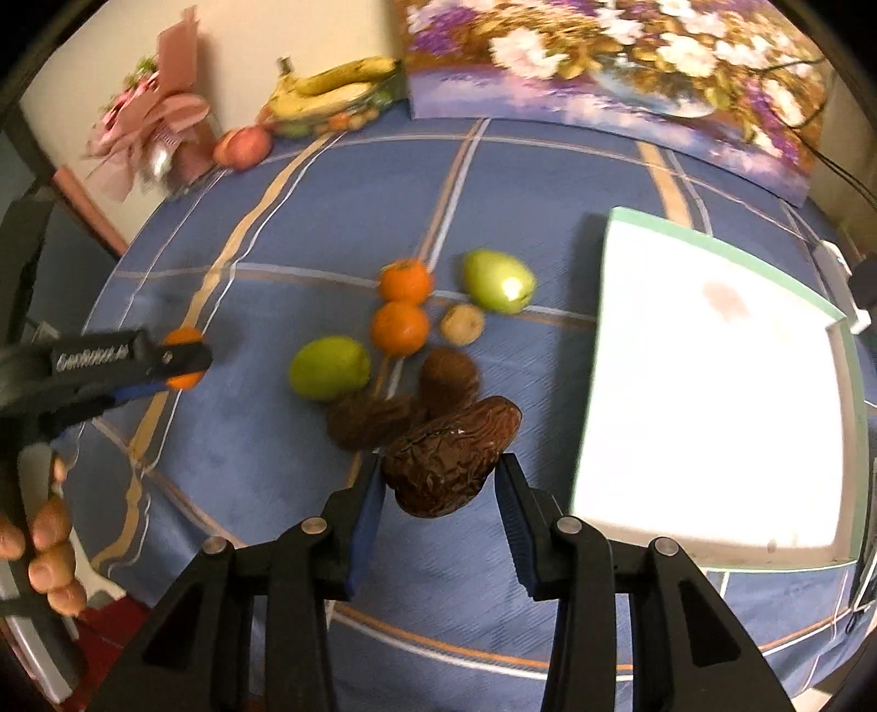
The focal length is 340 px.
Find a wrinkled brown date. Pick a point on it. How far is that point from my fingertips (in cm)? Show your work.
Where the fingertips would meet: pixel (439, 468), depth ≈ 12.9 cm
Wrinkled brown date: pixel (437, 468), depth ≈ 10.4 cm
Ahead = object depth - fingertip depth = 10.4 - 12.9 = -2.5 cm
Right of the fingertips ≈ -0.1 cm
Down from the fingertips ≈ -0.7 cm
Straight-line distance = √(ahead² + right² + down²) = √((-2.5)² + (-0.1)² + (-0.7)²) = 2.6 cm
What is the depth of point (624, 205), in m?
0.227
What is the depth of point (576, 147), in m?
0.274
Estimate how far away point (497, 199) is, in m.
0.250
